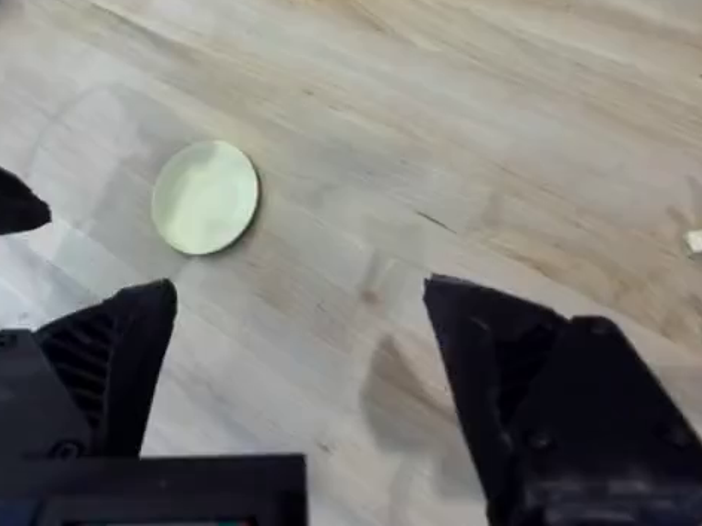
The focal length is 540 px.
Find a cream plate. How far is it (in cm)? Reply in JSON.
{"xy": [205, 198], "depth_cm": 53.2}
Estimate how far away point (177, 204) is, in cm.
54.3
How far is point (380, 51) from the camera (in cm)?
50.9
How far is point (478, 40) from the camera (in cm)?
48.0
